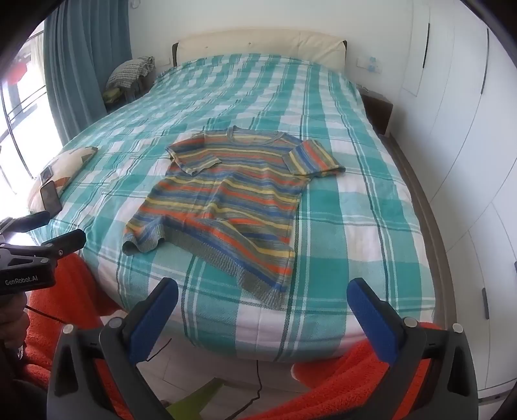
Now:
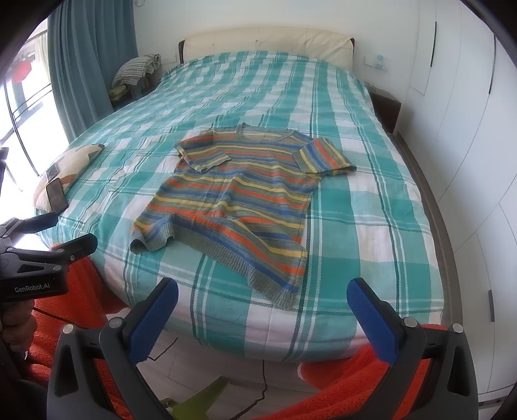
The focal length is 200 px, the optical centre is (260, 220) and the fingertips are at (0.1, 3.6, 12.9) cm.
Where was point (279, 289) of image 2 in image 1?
[267, 289]
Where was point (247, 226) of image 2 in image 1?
[236, 228]
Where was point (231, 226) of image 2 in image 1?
[220, 227]
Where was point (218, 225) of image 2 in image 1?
[207, 227]
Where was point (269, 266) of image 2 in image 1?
[257, 266]
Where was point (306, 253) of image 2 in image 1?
[294, 253]
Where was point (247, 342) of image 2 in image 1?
[238, 342]
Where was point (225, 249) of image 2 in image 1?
[214, 250]
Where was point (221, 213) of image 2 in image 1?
[210, 215]
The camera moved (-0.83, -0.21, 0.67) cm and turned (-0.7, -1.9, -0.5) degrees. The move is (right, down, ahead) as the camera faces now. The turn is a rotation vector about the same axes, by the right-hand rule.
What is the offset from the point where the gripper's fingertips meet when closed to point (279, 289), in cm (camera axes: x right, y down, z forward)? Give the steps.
Same point in image 1: (267, 289)
Lens distortion: small
Corrected for the turn = (267, 289) rotated by (0.7, 1.9, 0.5) degrees = (273, 286)
Disparity in x = 273 − 279 = -6 px, too small to triangulate
Estimated depth ≈ 29.9 cm
Right of the camera ≈ 3.0 cm
Down from the camera ≈ 10.8 cm
From the fingertips = (right, down, depth) − fingertips = (3.0, 10.8, 29.9) − (0.1, 3.6, 12.9) = (2.9, 7.2, 17.0) cm
Between the fingers? no
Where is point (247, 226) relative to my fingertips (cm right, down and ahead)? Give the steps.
Same point in image 1: (236, 228)
Lens distortion: small
Corrected for the turn = (236, 228) rotated by (0.7, 1.9, 0.5) degrees = (243, 225)
Disparity in x = 243 − 247 = -4 px, too small to triangulate
Estimated depth ≈ 35.6 cm
Right of the camera ≈ -2.2 cm
Down from the camera ≈ 1.2 cm
From the fingertips = (right, down, depth) − fingertips = (-2.2, 1.2, 35.6) − (0.1, 3.6, 12.9) = (-2.3, -2.4, 22.7) cm
Between the fingers? no
